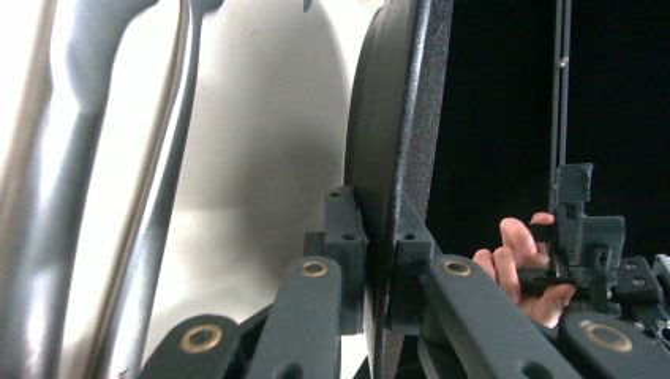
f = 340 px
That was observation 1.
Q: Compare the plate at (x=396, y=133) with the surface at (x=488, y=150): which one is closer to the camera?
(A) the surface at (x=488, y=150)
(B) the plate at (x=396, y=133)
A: (B)
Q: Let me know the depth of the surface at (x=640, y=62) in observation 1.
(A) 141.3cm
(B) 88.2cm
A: (B)
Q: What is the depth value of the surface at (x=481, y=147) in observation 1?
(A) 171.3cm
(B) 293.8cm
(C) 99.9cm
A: (C)
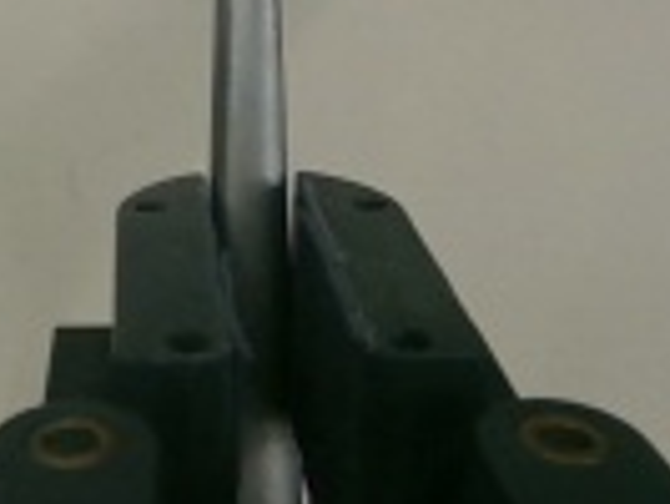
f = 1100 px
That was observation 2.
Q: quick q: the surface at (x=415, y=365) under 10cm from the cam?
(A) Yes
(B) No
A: (A)
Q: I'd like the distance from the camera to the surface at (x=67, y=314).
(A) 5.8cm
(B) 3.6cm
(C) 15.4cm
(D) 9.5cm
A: (C)
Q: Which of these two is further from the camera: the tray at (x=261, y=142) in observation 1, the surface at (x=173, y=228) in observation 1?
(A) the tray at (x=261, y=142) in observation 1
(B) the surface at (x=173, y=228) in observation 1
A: (A)
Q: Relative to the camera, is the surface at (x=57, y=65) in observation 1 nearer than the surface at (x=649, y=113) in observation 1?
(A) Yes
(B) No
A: (A)
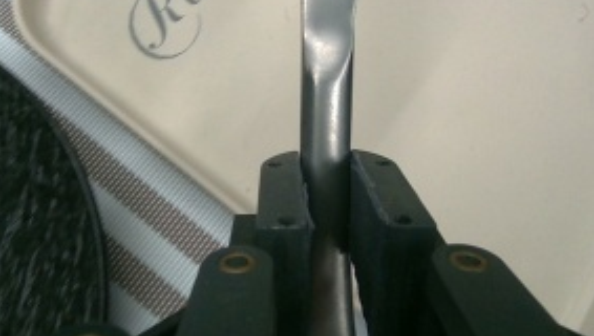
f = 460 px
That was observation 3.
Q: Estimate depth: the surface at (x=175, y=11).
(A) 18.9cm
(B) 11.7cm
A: (A)
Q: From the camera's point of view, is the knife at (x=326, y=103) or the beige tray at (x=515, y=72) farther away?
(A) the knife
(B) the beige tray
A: (B)
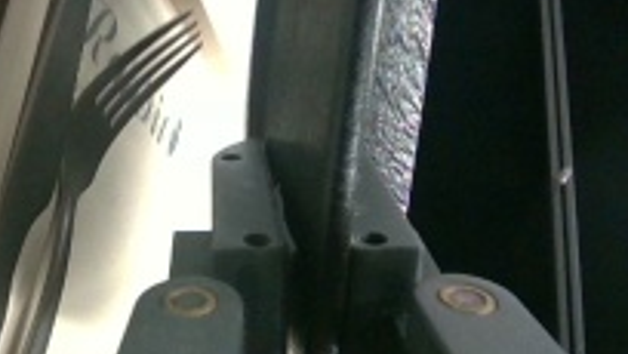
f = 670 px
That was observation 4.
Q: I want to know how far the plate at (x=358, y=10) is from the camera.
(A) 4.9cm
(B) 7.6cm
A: (B)
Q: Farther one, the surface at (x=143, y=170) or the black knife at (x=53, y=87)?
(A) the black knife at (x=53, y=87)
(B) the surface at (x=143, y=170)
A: (B)
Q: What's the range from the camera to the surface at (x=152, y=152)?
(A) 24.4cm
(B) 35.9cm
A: (A)
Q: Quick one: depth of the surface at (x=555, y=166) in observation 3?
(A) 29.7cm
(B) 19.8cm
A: (B)
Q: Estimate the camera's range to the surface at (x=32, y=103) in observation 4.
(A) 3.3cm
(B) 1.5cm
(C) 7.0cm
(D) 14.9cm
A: (D)
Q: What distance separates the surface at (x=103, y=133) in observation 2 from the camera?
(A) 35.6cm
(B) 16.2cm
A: (B)
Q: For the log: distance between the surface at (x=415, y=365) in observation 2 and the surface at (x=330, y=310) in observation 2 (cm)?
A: 1.1cm
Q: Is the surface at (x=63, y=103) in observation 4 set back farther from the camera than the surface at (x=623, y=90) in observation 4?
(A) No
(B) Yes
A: (A)
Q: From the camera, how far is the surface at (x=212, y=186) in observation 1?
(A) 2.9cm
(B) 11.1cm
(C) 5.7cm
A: (B)
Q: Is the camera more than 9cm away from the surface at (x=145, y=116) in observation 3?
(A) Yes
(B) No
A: (A)
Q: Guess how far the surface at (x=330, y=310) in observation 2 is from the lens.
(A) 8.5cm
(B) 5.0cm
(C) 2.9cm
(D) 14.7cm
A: (A)
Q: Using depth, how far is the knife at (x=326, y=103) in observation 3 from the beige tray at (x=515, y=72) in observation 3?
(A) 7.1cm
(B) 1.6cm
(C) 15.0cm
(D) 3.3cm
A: (C)
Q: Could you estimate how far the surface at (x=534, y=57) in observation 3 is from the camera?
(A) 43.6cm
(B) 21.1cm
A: (B)
